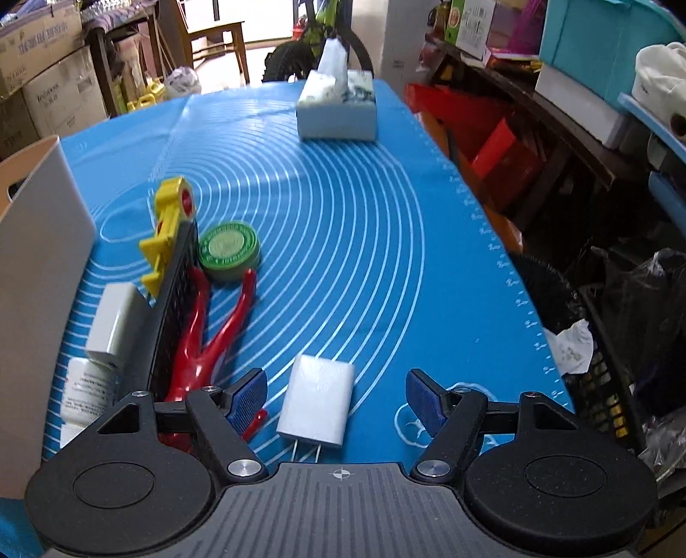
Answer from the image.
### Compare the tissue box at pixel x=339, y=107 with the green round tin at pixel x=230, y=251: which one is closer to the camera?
The green round tin is nearer the lens.

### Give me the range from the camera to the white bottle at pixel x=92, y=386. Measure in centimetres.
Close to 14.8 cm.

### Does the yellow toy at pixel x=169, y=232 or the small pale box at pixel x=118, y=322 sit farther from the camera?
The yellow toy lies farther out.

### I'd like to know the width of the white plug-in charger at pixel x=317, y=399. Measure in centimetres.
Around 3.5 cm, I'd say.

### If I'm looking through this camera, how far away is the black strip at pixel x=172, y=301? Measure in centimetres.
Looks like 17.4 cm.

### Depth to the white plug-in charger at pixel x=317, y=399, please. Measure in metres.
Depth: 0.164 m.

